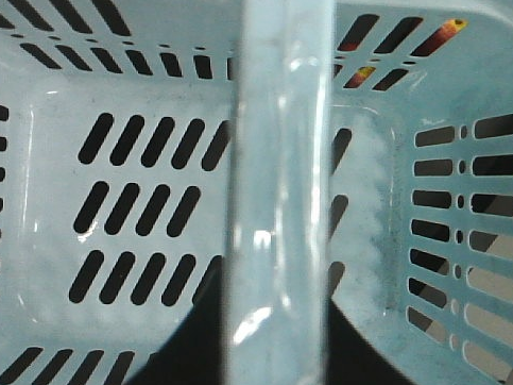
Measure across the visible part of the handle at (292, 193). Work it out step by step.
Actual size ≈ 1.4 cm
Endpoints: (230, 192), (327, 194)
Apparent size = √((327 − 230)² + (194 − 192)²) = 97 px
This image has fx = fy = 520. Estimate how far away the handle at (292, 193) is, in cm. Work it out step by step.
Depth = focal length × actual size ÷ apparent size = 520 × 1.4 ÷ 97 = 7.5 cm
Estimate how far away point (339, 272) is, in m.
0.32
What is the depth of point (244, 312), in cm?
7.3
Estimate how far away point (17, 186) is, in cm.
30.1
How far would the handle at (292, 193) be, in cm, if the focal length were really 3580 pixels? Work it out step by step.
Depth = focal length × actual size ÷ apparent size = 3580 × 1.4 ÷ 97 = 51.7 cm
